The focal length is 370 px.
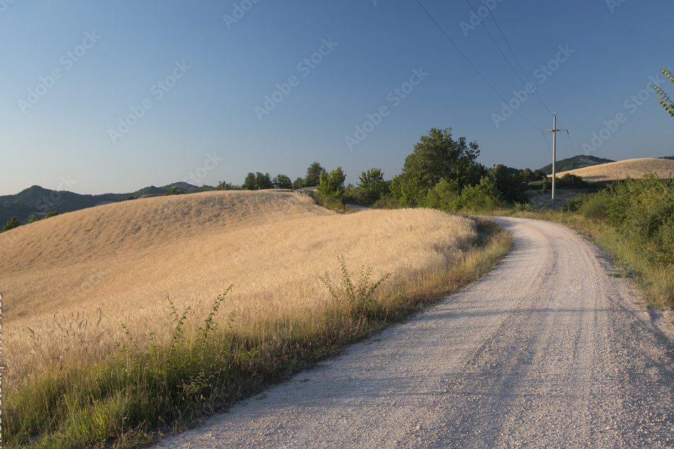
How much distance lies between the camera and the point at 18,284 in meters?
24.0

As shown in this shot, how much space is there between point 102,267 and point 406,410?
29.4m

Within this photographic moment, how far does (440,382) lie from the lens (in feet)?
13.5

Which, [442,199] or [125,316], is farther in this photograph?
[442,199]

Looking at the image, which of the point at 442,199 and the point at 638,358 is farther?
the point at 442,199

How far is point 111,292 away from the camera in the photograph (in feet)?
65.8

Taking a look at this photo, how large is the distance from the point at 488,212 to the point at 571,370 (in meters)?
38.5

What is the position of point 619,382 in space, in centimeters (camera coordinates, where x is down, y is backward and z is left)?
(174, -405, -311)

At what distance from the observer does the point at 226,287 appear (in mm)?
13207

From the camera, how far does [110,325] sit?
22.7 feet

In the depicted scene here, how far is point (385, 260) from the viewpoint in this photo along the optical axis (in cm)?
1283

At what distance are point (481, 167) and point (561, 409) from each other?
67.0 m

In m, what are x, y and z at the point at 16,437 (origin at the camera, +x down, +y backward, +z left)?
(1.85, -3.20, 2.79)

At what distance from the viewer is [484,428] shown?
10.5 ft

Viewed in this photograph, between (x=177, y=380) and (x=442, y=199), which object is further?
(x=442, y=199)

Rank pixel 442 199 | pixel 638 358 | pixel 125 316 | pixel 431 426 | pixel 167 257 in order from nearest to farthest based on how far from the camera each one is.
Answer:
1. pixel 431 426
2. pixel 638 358
3. pixel 125 316
4. pixel 167 257
5. pixel 442 199

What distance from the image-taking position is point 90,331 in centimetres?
639

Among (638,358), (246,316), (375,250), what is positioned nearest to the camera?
(638,358)

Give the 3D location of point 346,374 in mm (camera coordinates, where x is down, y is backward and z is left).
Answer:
(1820, -4452, -118)

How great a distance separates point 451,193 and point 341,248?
106 ft

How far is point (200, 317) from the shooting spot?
6.41 metres

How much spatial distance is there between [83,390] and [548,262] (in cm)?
1261

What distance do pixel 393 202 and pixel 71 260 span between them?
45.9 metres
